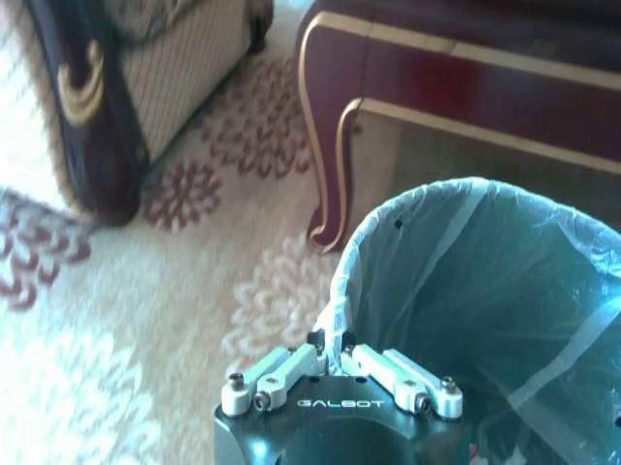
sensor-to-spot at pixel (582,43) distance = 40 centimeters
d(the spot at pixel (268,113), the spot at pixel (59,334)) = 76 centimeters
distant one of the spot at pixel (59,334), the spot at pixel (273,402) = the spot at pixel (59,334)
nearest pick (the spot at pixel (268,113), the spot at pixel (442,108)) = the spot at pixel (442,108)
dist the spot at pixel (582,43) to the spot at pixel (149,377) = 79 centimeters
range the spot at pixel (273,402) to the spot at pixel (520,60) = 49 centimeters
distance from camera to the spot at pixel (149,377) = 61 centimeters
